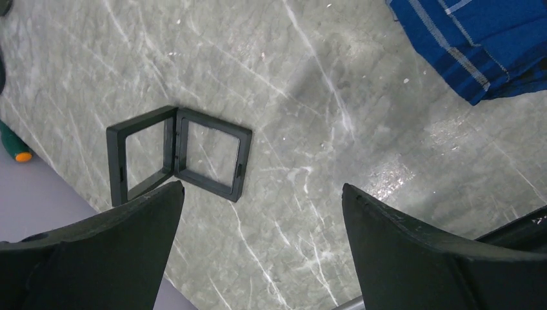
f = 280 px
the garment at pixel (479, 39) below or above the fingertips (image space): above
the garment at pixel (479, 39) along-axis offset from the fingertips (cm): 6
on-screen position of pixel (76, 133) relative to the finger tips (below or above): above
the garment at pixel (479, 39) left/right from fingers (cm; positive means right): 11
